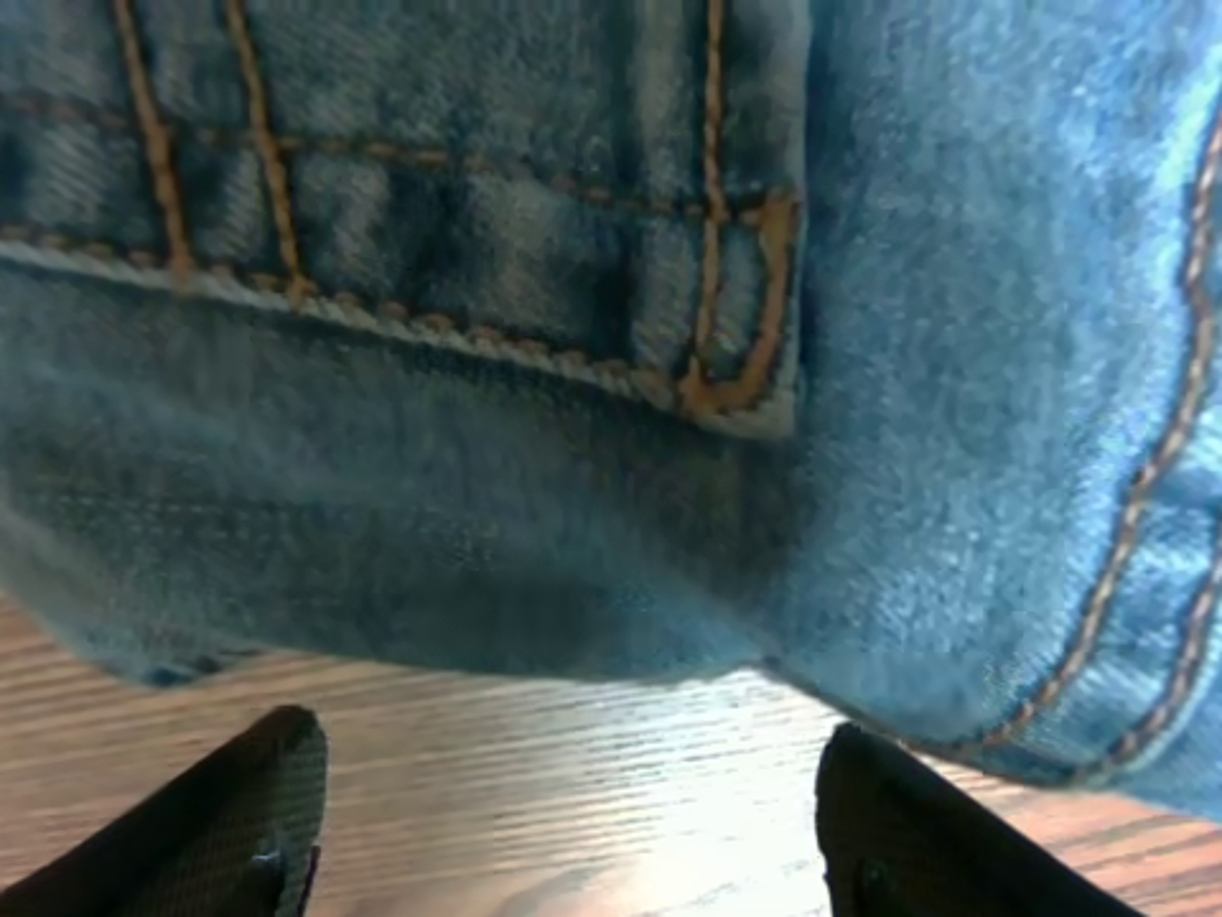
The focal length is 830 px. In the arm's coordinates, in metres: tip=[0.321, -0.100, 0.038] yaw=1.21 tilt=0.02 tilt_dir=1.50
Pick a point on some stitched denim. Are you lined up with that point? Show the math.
Stitched denim: at (602, 383)
Spot straight below the gripper: (568, 574)
Offset right in the picture: about 0.005 m
Offset up in the picture: about 0.031 m
Picture right, in the arm's axes = (cos(yaw), sin(yaw)) = (cos(1.21), sin(1.21)) = (0.353, 0.936)
Picture up, in the arm's axes = (-sin(yaw), cos(yaw)) = (-0.936, 0.353)
Move = offset right * picture right + offset up * picture up = 0.005 * (0.353, 0.936) + 0.031 * (-0.936, 0.353) = (-0.027, 0.016) m
Target = tip + move = (0.321, -0.100) + (-0.027, 0.016) = (0.294, -0.084) m
Distance to move = sqrt((-0.027)^2 + 0.016^2) = 0.031 m
Lined up (within 0.02 m)? 0.031 >= 0.02, so no
